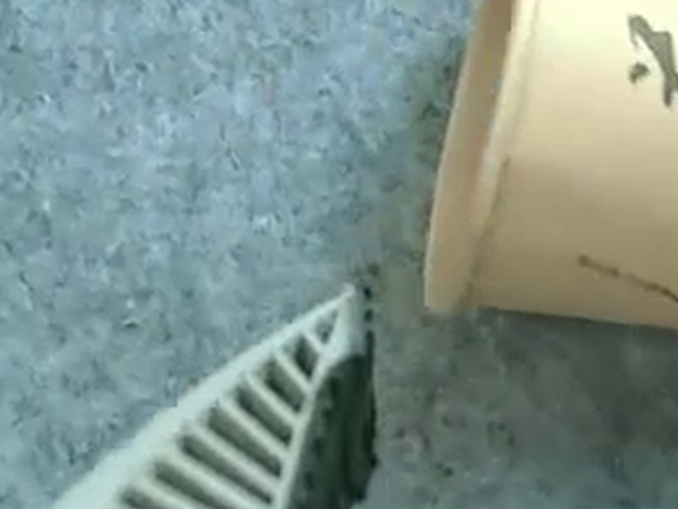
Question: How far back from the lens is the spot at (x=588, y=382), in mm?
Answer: 210 mm

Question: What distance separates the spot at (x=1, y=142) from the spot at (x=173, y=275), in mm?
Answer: 37 mm

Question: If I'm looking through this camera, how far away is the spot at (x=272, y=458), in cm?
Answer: 10.8 cm

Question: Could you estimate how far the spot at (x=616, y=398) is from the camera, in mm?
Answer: 210 mm

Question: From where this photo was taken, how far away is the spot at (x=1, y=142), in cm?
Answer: 21.4 cm

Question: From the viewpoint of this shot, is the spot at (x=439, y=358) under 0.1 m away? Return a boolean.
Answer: False

